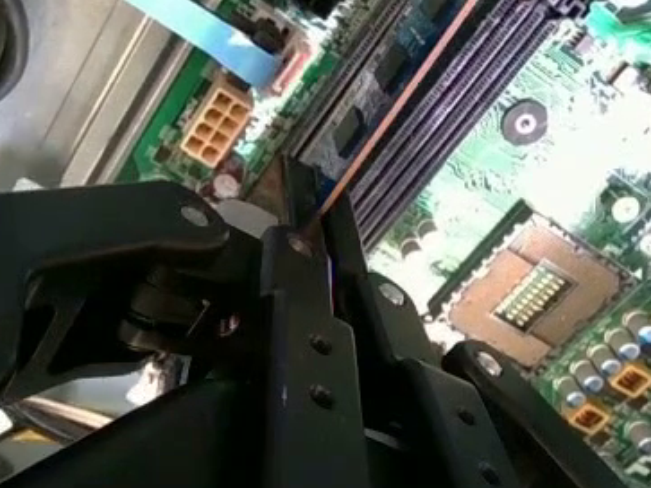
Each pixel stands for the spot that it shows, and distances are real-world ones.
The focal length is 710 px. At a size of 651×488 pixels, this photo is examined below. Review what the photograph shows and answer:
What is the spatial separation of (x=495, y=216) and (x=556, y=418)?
0.297ft

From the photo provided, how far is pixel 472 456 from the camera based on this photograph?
0.281 feet

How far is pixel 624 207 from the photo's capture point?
7.77 inches

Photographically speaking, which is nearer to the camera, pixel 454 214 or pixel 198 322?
pixel 198 322

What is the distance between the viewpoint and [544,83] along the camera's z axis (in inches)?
7.09

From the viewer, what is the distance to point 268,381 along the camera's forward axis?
84 millimetres

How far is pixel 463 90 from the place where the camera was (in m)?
0.173

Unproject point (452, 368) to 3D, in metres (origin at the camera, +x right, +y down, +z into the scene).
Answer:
(0.021, 0.020, 0.119)

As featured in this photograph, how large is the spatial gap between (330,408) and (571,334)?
15.5 centimetres

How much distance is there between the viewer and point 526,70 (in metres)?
0.178

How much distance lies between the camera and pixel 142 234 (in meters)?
0.099

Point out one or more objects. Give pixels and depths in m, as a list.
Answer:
- ram (418, 45): 0.166 m

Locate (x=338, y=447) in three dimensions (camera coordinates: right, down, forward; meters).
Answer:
(0.001, 0.021, 0.076)

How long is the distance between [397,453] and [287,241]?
4.7cm

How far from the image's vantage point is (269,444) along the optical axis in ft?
0.237

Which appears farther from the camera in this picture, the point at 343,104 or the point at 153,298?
the point at 343,104

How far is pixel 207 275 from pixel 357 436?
0.133ft

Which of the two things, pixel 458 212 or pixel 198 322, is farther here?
pixel 458 212
